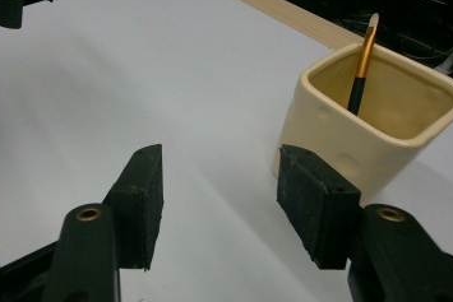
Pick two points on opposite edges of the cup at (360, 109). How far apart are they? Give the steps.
Actual size ~ 8.0 cm
Opposite edges: (303, 71), (420, 150)
Size in pixels = sqrt((420 - 303)**2 + (150 - 71)**2) = 141 px
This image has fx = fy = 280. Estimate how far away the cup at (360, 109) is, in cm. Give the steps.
Distance from the camera = focal length * actual size / size in pixels = 280 * 8.0 / 141 = 15.9 cm
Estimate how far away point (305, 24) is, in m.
0.481
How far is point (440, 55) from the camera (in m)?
1.450
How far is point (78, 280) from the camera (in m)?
0.049
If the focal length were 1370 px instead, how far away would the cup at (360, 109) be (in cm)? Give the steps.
Distance from the camera = focal length * actual size / size in pixels = 1370 * 8.0 / 141 = 77.7 cm
